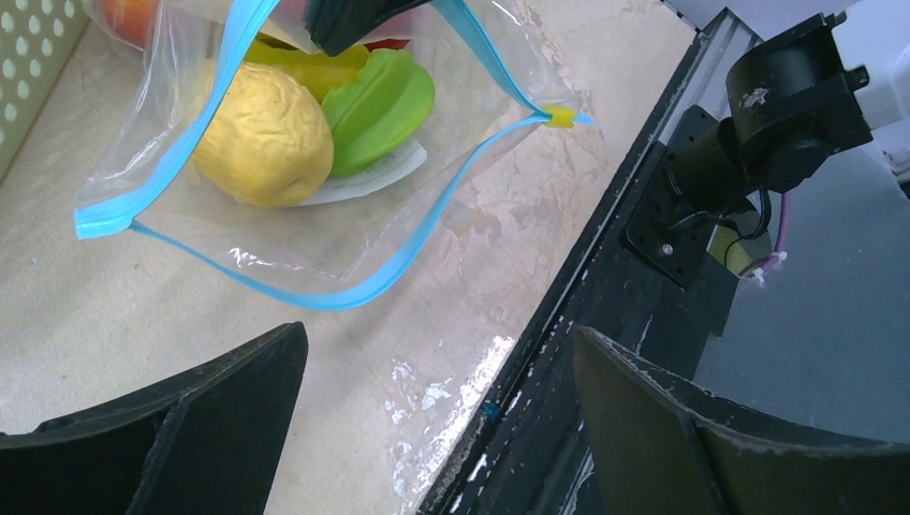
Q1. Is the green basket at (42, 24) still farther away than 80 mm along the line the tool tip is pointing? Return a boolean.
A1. True

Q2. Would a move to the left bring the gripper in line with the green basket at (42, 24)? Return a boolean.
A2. True

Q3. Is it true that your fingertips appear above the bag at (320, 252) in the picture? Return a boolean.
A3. False.

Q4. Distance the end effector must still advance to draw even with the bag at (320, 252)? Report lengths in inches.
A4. Roughly 4.5 in.

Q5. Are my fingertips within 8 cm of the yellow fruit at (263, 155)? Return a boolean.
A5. False

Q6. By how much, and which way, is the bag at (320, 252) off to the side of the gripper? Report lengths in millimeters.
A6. 80 mm left.

